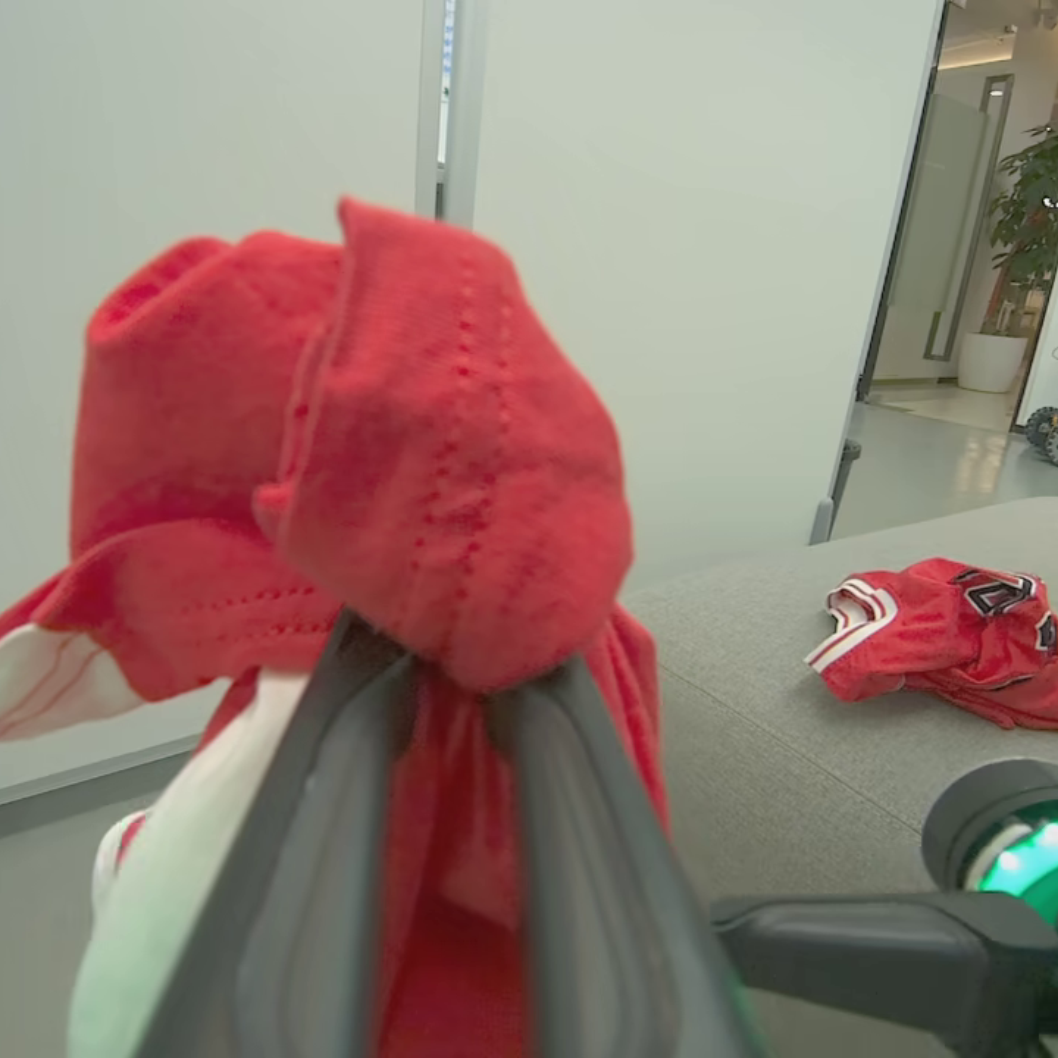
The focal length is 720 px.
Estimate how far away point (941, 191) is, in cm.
393.9
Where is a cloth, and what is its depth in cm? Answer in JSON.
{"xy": [947, 626], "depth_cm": 49.3}
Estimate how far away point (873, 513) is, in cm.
235.2
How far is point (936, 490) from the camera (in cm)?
263.3
